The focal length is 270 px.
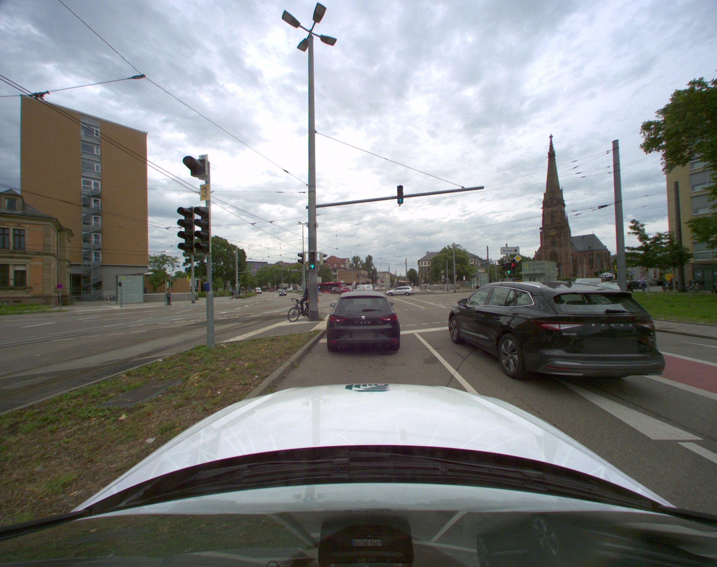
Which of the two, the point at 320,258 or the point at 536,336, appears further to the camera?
the point at 320,258

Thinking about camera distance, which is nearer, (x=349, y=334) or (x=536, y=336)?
(x=536, y=336)

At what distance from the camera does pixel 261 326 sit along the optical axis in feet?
36.5

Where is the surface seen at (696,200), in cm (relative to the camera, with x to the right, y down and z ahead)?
(3964, -953, 3190)

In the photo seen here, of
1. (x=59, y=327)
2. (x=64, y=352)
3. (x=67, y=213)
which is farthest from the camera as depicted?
(x=67, y=213)

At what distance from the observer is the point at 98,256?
55747mm

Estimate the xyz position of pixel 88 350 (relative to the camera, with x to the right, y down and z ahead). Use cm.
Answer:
(-760, 188, 741)

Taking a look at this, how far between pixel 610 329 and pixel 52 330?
19537mm

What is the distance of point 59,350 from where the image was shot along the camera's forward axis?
7.69 m

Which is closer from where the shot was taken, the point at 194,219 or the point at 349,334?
the point at 349,334

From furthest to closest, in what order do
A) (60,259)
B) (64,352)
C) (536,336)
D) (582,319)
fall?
(60,259) → (64,352) → (536,336) → (582,319)

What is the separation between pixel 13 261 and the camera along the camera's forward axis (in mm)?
30958

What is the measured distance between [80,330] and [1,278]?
37.9 meters

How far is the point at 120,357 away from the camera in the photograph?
21.8 ft

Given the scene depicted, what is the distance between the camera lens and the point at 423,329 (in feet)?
31.5

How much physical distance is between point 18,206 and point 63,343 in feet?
129

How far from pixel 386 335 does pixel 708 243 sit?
39.2m

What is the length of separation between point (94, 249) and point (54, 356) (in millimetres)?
65476

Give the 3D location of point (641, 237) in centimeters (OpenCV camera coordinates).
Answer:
(2054, -322, 1981)

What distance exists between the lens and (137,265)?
60.1 metres

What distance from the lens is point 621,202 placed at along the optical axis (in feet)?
54.9

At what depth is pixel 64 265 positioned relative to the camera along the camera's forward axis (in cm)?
3835

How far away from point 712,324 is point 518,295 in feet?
33.5
